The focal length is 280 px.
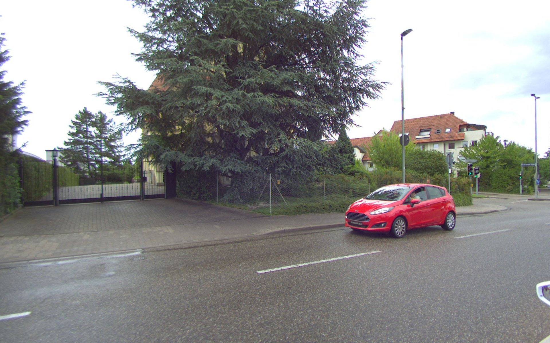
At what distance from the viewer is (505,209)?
52.0ft

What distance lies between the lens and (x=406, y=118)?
62566 millimetres

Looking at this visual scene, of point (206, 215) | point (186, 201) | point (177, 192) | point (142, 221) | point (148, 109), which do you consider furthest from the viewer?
point (177, 192)

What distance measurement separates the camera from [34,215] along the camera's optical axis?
31.5 feet

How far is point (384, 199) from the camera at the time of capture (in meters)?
8.38

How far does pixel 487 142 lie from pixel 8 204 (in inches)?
2114

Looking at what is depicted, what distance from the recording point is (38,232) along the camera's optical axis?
7.71 m

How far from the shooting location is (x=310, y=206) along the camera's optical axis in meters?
12.0

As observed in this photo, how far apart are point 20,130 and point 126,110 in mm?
4639

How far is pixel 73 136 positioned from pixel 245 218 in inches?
2162

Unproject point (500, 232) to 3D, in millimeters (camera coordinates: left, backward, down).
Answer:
(-6357, -8047, 1629)

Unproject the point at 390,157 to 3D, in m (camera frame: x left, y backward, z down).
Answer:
(-9.21, -23.00, -1.30)

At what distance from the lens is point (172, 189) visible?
47.2ft

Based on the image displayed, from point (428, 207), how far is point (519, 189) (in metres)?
42.7

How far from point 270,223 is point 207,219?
2.21 m

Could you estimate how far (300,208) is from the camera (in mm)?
11762

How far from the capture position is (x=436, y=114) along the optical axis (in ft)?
192

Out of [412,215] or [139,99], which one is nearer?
[412,215]

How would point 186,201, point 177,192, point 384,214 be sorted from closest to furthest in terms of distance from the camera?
point 384,214
point 186,201
point 177,192

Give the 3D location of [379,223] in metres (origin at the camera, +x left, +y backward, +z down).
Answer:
(-2.88, -7.92, 1.36)

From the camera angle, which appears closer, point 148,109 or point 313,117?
point 148,109

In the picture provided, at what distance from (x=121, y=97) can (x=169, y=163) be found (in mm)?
3310
